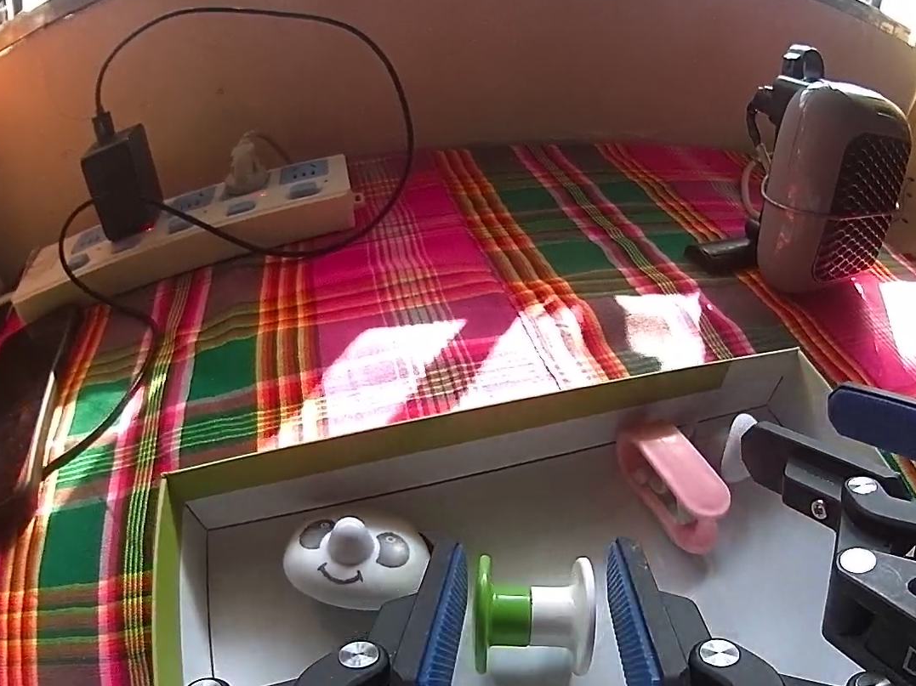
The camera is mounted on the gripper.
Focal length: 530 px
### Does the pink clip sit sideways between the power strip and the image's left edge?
No.

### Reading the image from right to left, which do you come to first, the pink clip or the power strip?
The pink clip.

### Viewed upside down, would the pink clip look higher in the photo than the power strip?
Yes.

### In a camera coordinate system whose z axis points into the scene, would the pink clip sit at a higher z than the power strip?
No.

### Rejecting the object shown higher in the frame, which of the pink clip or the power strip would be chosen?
The pink clip.

